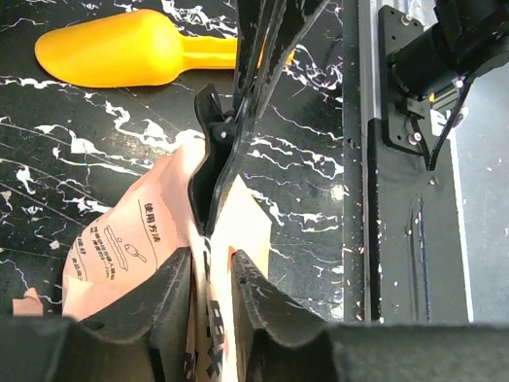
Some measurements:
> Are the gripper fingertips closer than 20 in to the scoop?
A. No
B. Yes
B.
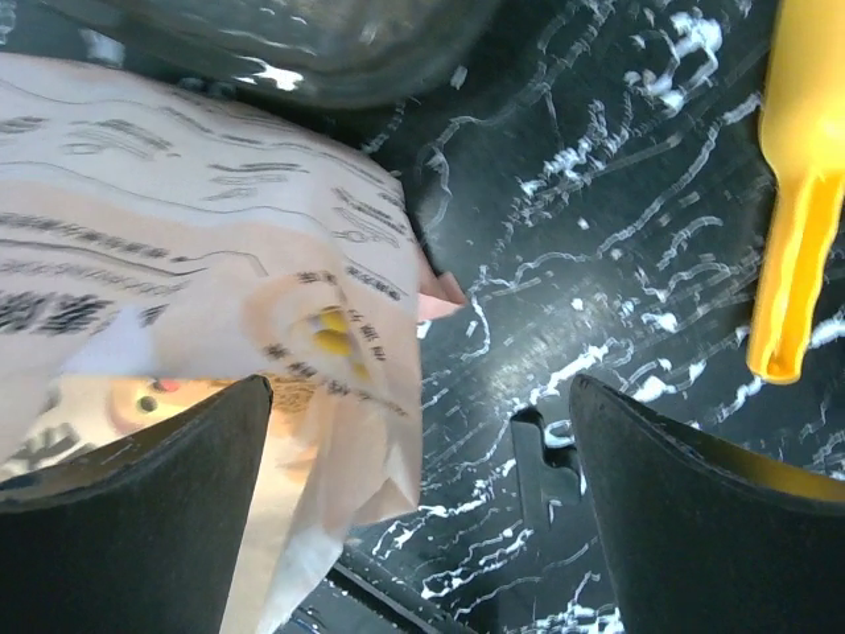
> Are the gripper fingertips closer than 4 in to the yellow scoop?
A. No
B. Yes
A.
